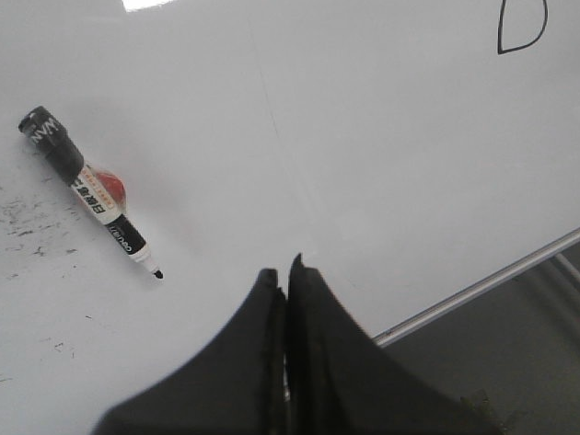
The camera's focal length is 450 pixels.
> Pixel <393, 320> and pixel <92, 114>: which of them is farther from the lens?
pixel <393, 320>
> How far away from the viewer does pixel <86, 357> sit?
355 mm
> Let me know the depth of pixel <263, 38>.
311 mm
